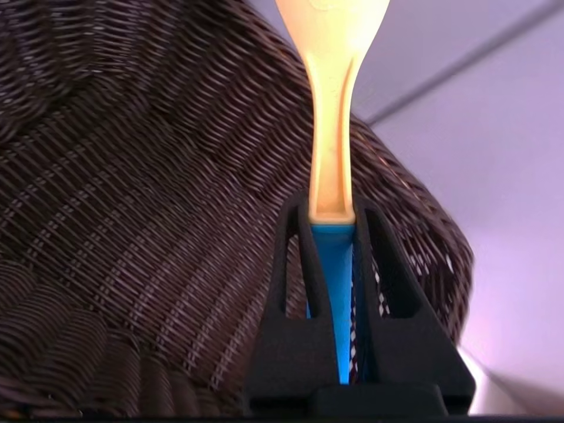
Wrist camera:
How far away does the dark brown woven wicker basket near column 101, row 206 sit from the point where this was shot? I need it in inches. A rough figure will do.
9 inches

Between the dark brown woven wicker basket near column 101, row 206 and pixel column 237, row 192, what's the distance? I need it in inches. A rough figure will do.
4 inches

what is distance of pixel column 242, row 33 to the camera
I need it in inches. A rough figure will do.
8 inches

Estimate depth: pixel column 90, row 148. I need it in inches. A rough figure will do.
10 inches

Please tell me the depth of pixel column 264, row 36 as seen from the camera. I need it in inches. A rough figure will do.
8 inches

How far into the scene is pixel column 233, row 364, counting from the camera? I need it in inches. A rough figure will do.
10 inches

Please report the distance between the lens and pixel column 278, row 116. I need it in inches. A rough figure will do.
9 inches

